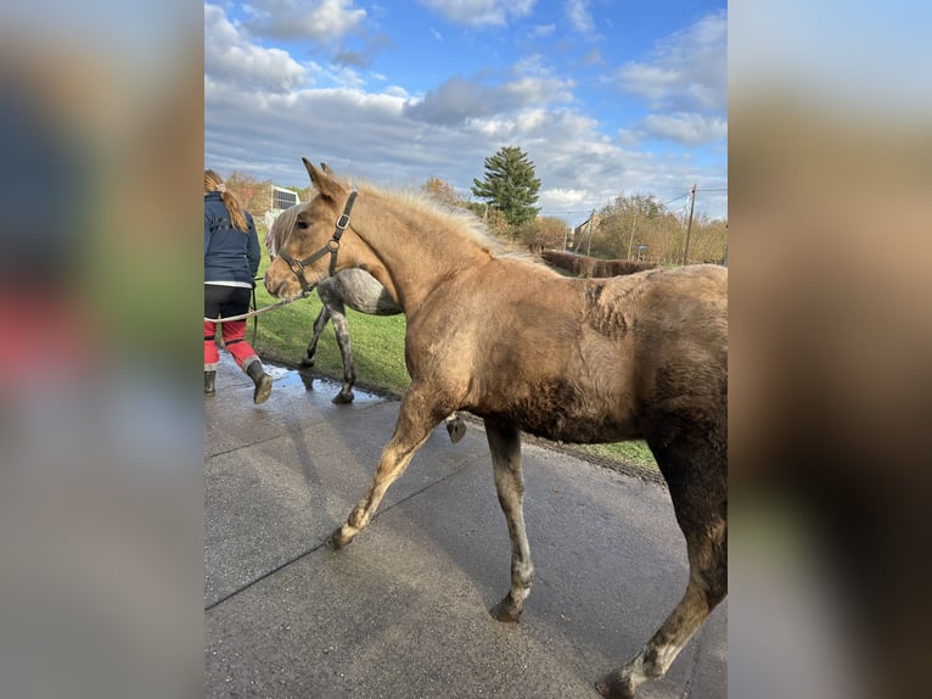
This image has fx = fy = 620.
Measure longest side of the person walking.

1.6 meters.

